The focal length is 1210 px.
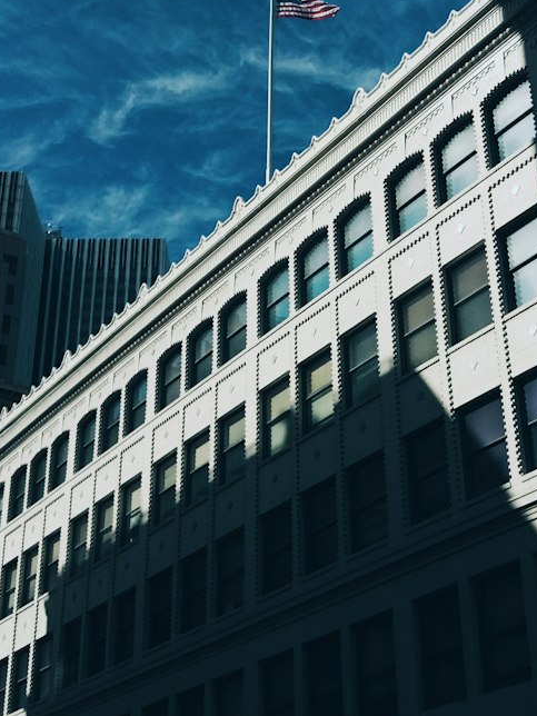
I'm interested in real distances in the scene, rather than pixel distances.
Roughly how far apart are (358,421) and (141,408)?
13.8m

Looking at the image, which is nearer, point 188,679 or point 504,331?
point 504,331

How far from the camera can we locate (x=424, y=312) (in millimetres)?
32085

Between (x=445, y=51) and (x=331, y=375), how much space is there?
9761mm

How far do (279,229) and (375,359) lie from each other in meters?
8.01

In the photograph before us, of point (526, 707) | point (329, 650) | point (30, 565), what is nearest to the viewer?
point (526, 707)

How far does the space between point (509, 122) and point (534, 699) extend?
14.5 metres

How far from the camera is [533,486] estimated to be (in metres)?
26.6

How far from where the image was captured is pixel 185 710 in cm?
3693

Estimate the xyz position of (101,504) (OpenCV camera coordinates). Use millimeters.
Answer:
(-6068, 5317, 45052)

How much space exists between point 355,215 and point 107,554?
1555 centimetres

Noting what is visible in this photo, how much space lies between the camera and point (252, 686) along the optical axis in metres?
34.0

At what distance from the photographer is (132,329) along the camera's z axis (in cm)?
4594

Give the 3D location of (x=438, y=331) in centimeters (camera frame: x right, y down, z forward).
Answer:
(438, -68, 3106)

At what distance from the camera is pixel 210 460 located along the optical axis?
39.3 meters

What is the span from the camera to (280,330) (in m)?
37.8

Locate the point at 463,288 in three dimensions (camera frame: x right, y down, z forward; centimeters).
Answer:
(502, -179, 3102)

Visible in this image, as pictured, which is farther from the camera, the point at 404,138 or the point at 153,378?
the point at 153,378

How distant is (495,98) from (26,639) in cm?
2777

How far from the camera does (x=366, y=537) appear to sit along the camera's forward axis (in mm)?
31770

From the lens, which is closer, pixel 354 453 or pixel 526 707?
pixel 526 707

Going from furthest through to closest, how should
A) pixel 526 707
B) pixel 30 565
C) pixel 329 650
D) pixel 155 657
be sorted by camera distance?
pixel 30 565 → pixel 155 657 → pixel 329 650 → pixel 526 707

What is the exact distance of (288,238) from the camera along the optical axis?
128 ft
